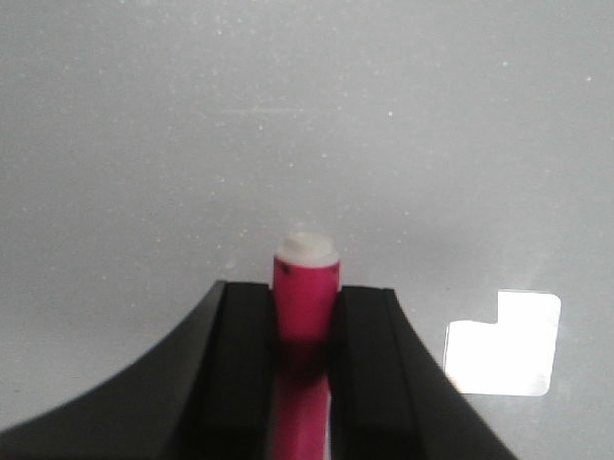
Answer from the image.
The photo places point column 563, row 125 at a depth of 13 cm.
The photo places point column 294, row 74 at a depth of 13 cm.
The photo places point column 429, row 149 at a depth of 13 cm.
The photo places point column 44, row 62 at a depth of 12 cm.
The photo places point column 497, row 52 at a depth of 13 cm.
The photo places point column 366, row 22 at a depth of 13 cm.
